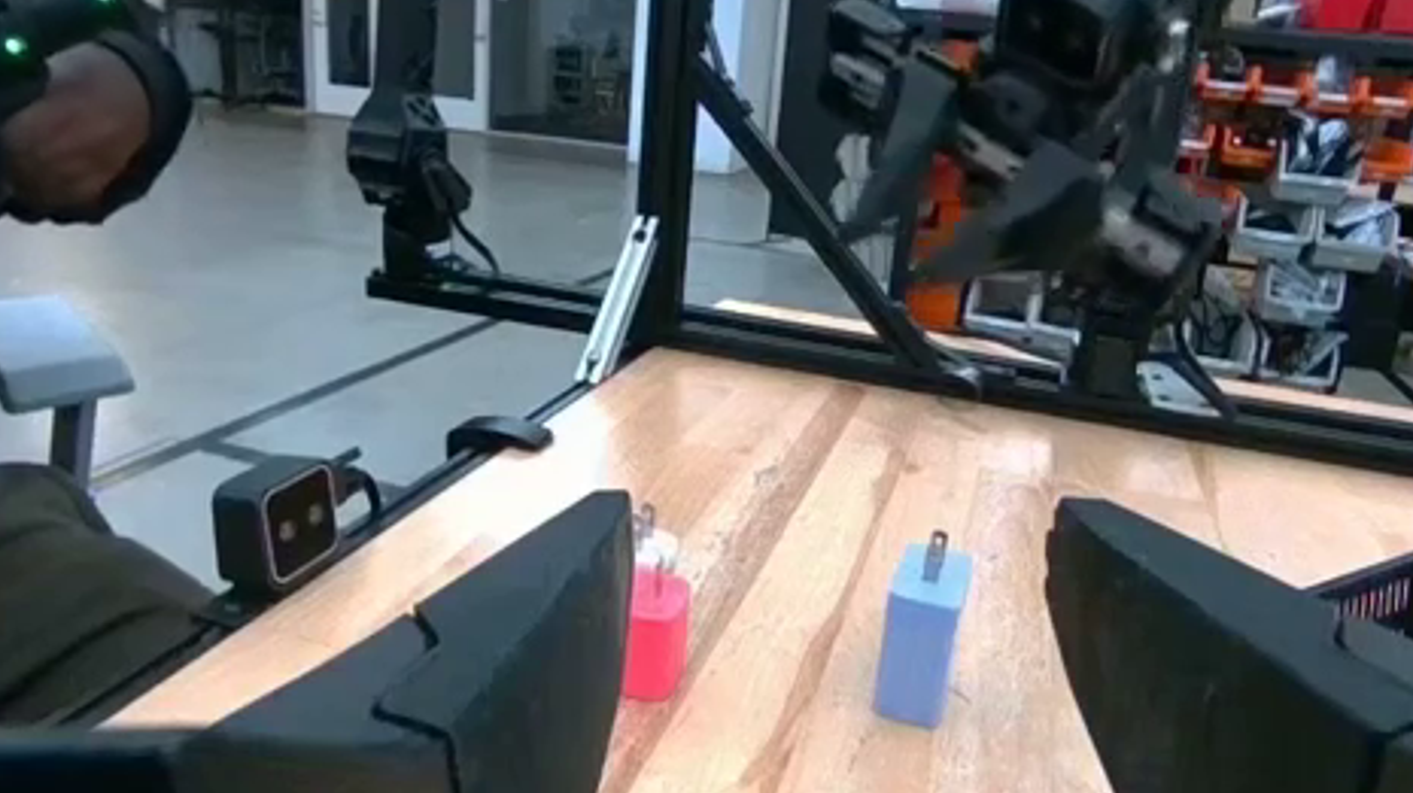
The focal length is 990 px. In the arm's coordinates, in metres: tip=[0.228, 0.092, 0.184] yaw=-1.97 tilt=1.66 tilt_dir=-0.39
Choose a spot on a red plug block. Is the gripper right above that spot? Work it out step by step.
Red plug block: pixel (657, 615)
Going straight down, the gripper lands: below the picture
Error right in the picture ≈ -0.030 m
Error up in the picture ≈ 0.243 m
Picture right, in the arm's axes = (cos(yaw), sin(yaw)) = (cos(-1.97), sin(-1.97)) = (-0.389, -0.921)
Picture up, in the arm's axes = (-sin(yaw), cos(yaw)) = (0.921, -0.389)
Move = error right * picture right + error up * picture up = -0.030 * (-0.389, -0.921) + 0.243 * (0.921, -0.389) = (0.235, -0.067) m
Goal = tip + move = (0.228, 0.092) + (0.235, -0.067) = (0.463, 0.025) m
Length of the move = sqrt(0.235^2 + (-0.067)^2) = 0.244 m
Lined up (within 0.02 m)? 0.244 >= 0.02, so no
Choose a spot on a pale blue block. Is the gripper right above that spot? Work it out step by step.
Pale blue block: pixel (928, 600)
Going straight down, the gripper lands: below the picture
Error right in the picture ≈ 0.073 m
Error up in the picture ≈ 0.236 m
Picture right, in the arm's axes = (cos(yaw), sin(yaw)) = (cos(-1.97), sin(-1.97)) = (-0.389, -0.921)
Picture up, in the arm's axes = (-sin(yaw), cos(yaw)) = (0.921, -0.389)
Move = error right * picture right + error up * picture up = 0.073 * (-0.389, -0.921) + 0.236 * (0.921, -0.389) = (0.189, -0.159) m
Goal = tip + move = (0.228, 0.092) + (0.189, -0.159) = (0.417, -0.067) m
Length of the move = sqrt(0.189^2 + (-0.159)^2) = 0.247 m
Lined up (within 0.02 m)? 0.247 >= 0.02, so no
